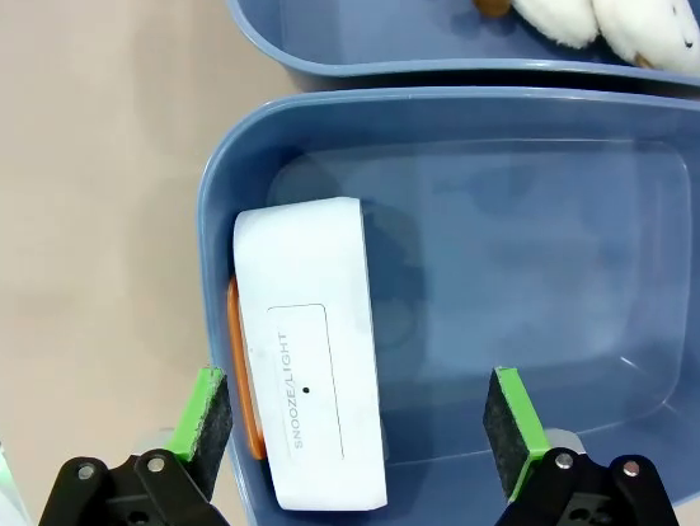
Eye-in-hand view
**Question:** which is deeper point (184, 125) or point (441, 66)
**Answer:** point (184, 125)

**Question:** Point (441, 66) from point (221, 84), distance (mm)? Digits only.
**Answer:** 141

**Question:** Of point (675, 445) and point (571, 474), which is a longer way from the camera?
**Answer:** point (675, 445)

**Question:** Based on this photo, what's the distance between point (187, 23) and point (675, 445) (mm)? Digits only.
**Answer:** 384

